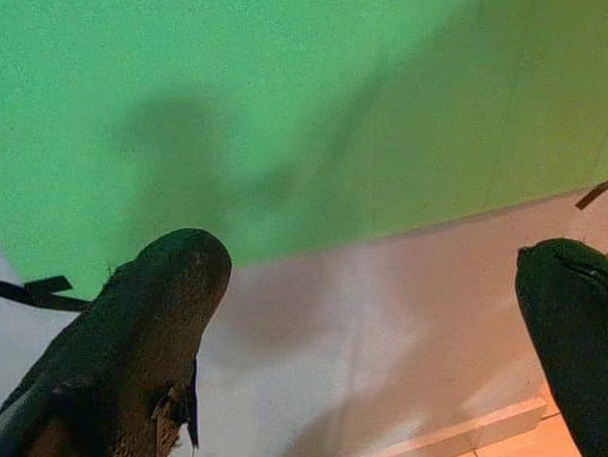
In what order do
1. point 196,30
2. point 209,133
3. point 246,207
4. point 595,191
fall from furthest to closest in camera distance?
point 595,191 → point 246,207 → point 209,133 → point 196,30

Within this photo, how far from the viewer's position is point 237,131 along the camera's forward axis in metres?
0.33

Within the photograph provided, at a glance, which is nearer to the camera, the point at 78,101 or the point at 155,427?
the point at 155,427

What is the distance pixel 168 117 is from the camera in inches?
12.15

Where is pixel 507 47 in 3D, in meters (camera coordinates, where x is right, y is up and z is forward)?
(0.151, 0.135, 0.342)

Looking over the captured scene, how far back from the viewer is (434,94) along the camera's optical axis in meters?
0.35

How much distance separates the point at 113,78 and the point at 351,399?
1.748ft

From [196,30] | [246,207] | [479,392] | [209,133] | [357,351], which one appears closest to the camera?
[196,30]

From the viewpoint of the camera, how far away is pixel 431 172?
0.40m

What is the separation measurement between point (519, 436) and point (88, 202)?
0.85 m

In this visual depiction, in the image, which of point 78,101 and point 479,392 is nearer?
point 78,101

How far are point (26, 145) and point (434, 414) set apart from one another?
0.73 meters

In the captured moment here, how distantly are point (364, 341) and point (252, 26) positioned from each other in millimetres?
395

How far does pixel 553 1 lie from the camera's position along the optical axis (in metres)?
0.33

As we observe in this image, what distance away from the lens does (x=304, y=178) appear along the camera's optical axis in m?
0.37

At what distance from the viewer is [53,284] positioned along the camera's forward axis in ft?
1.22

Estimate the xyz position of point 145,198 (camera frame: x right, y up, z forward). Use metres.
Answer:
(-0.113, 0.022, 0.342)

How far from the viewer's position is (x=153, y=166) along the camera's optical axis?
1.074 ft

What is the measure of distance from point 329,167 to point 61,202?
0.633 feet

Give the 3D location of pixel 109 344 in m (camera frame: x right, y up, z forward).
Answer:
(-0.026, -0.016, 0.065)

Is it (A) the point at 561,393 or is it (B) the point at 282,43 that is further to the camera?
(B) the point at 282,43

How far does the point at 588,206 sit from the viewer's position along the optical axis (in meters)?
0.51

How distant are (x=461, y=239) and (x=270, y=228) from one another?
209 millimetres
